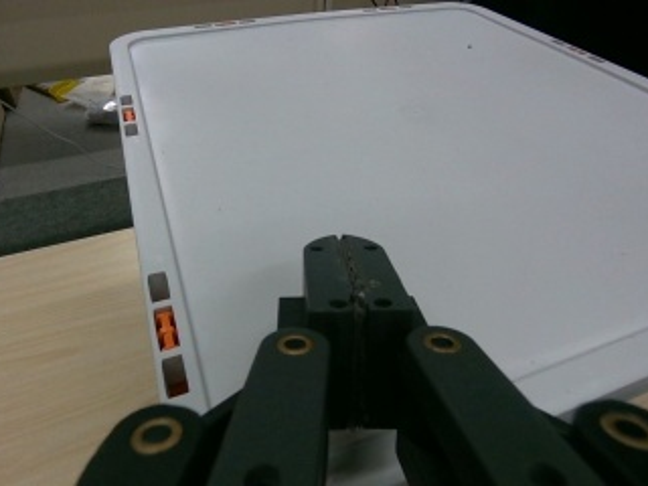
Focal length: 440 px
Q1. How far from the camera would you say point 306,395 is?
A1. 59 mm

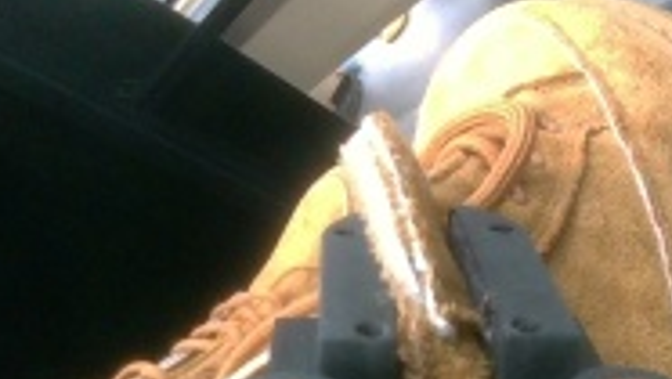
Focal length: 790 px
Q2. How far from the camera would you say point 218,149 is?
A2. 1371 mm

